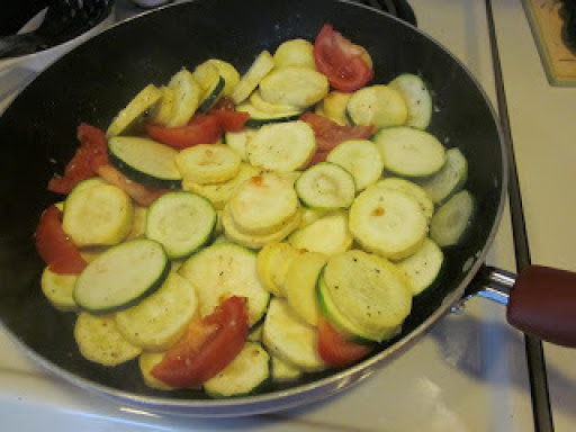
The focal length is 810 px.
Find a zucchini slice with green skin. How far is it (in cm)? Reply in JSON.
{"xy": [122, 276], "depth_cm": 44.5}
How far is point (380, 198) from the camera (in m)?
0.47
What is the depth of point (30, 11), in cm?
63.0
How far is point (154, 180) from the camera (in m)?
0.51
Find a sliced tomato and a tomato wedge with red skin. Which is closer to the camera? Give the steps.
Sliced tomato: at (206, 347), depth ≈ 41.7 cm
Tomato wedge with red skin: at (199, 128), depth ≈ 53.5 cm
Comparison: 41.7 < 53.5
Closer: sliced tomato
